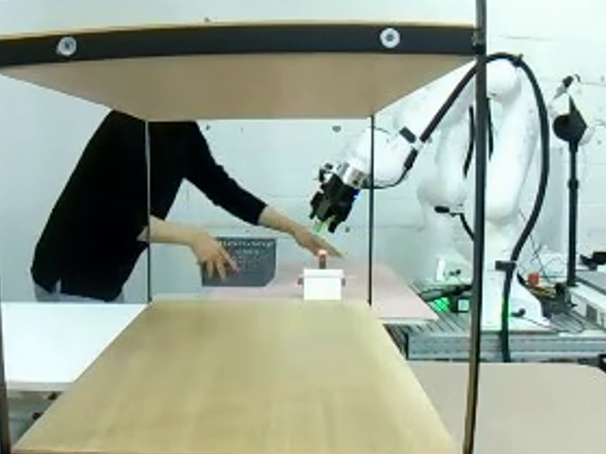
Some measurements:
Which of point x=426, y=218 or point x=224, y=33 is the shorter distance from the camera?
Between point x=426, y=218 and point x=224, y=33, the lens is nearest to point x=224, y=33.
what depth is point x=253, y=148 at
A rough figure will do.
Relative to the camera, point x=253, y=148 sits at a depth of 12 feet.
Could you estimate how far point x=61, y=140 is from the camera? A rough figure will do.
Point x=61, y=140 appears at a camera distance of 11 feet.
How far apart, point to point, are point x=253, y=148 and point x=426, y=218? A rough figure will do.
The real-world distance between point x=253, y=148 and point x=426, y=218 is approximately 3 feet.
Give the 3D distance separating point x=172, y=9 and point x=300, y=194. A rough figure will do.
Point x=172, y=9 and point x=300, y=194 are 3 feet apart.
